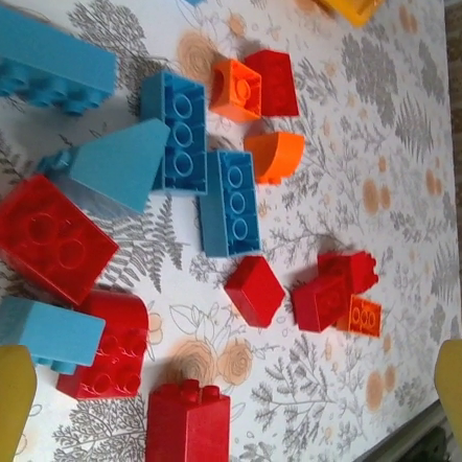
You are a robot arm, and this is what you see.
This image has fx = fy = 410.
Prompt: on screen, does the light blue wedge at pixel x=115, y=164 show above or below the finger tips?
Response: above

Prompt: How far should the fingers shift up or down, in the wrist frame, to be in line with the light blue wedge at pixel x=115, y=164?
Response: up: 13 millimeters

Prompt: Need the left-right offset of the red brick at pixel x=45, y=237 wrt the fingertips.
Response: left: 75 millimeters

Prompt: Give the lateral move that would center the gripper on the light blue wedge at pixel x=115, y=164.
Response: left: 51 millimeters

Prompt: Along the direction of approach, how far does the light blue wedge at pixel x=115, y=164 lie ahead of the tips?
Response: approx. 100 millimeters

